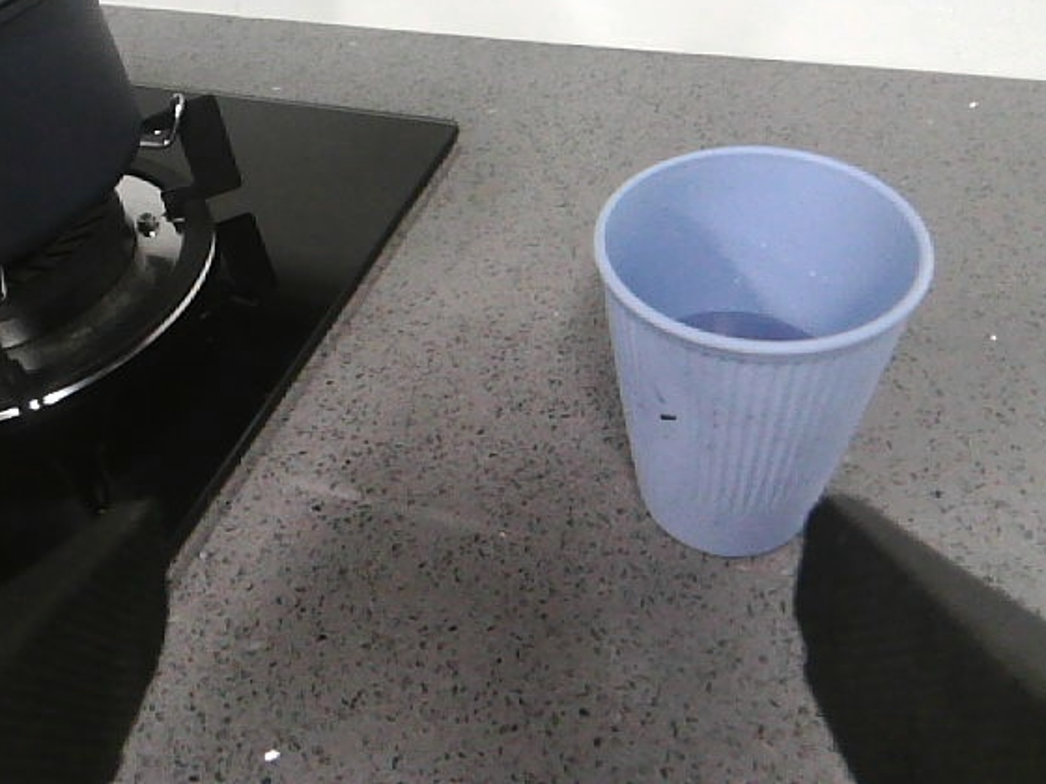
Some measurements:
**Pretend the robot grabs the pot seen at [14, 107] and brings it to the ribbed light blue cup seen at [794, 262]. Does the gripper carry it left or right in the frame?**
right

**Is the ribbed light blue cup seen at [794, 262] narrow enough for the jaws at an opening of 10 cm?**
yes

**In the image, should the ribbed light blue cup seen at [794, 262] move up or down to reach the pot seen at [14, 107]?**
up

